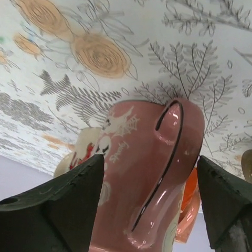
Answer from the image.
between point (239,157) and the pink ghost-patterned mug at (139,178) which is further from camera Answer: Point (239,157)
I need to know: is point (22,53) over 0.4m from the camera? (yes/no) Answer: No
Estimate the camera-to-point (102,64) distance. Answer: 0.161m
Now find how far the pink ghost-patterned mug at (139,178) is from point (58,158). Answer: 0.356m
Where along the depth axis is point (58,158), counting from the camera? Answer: 0.476m
